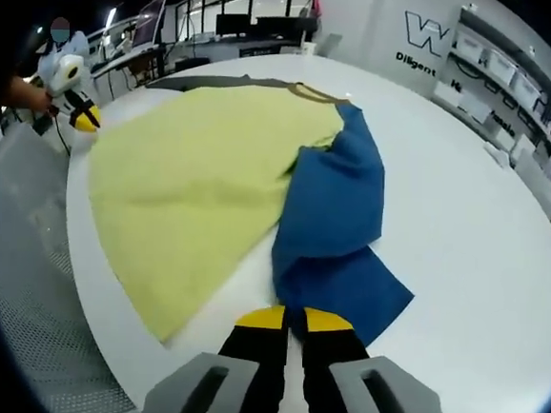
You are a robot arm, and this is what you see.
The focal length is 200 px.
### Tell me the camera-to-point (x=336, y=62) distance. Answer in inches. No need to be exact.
31 inches

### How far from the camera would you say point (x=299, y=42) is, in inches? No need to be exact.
77 inches

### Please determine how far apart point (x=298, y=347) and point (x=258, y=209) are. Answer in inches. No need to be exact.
4 inches

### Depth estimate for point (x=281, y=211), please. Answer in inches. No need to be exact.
6 inches

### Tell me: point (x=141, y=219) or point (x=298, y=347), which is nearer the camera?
point (x=298, y=347)

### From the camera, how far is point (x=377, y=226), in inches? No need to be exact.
6 inches

